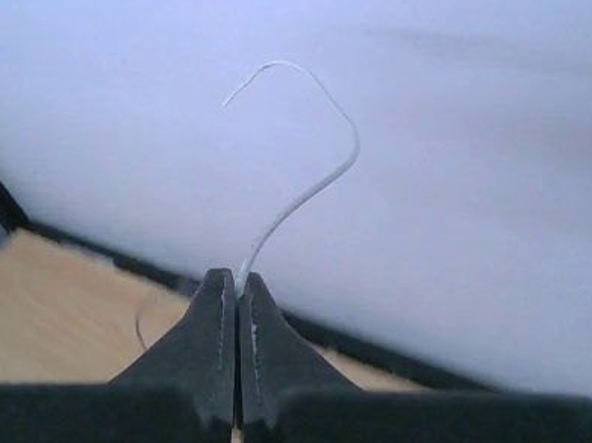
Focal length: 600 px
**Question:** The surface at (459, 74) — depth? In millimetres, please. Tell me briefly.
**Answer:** 323 millimeters from the camera.

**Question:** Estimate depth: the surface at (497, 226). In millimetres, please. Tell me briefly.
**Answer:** 399 millimeters.

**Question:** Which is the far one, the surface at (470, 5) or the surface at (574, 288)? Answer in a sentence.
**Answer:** I'd go with the surface at (574, 288).

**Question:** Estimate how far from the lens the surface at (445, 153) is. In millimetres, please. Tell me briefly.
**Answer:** 372 millimeters, roughly.

